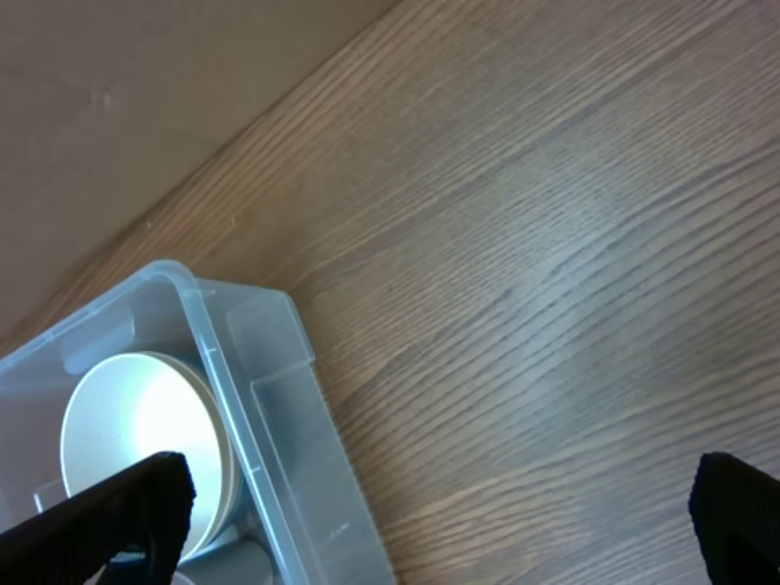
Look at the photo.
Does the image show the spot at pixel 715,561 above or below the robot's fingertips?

In the image, the spot at pixel 715,561 is below the robot's fingertips.

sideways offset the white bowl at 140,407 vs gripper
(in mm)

Roughly 247 millimeters to the left.

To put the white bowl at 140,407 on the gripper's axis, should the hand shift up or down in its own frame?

It's down.

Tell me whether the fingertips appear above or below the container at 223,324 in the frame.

The fingertips appear below the container at 223,324 in the frame.

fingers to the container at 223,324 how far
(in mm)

The gap is 305 millimeters.

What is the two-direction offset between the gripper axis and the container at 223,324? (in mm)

The gripper should go 147 millimeters to the left and 101 millimeters down.

